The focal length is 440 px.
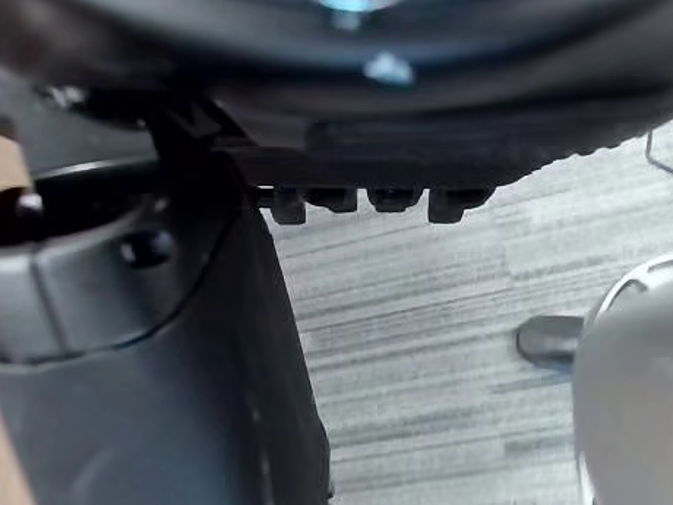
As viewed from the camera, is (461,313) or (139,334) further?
(461,313)

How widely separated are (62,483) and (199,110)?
4.6 centimetres

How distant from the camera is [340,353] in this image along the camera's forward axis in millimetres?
581

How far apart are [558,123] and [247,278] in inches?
1.76

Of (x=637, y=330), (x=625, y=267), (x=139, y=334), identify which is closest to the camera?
(x=139, y=334)

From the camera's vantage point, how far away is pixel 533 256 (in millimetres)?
568

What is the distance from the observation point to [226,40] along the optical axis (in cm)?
4.5

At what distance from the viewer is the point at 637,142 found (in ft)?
1.918

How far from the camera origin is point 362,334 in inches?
22.93

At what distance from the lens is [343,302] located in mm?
602

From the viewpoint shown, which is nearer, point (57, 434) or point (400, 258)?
point (57, 434)

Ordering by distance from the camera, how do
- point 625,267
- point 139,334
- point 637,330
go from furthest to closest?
1. point 625,267
2. point 637,330
3. point 139,334

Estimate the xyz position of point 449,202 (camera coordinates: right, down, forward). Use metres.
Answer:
(0.025, -0.011, 0.099)

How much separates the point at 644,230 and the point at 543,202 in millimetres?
119

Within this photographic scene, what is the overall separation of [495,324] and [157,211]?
56.1 centimetres

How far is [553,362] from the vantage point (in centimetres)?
51.5

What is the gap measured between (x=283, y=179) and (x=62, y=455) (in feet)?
0.170

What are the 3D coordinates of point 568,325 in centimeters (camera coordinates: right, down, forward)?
(27.2, 8.7, 51.6)

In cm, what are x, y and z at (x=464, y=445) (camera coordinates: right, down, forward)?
(15.5, 23.3, 51.6)

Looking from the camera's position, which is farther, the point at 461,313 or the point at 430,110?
the point at 461,313

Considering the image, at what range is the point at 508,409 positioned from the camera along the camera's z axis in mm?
519

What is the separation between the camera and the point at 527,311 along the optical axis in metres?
0.549
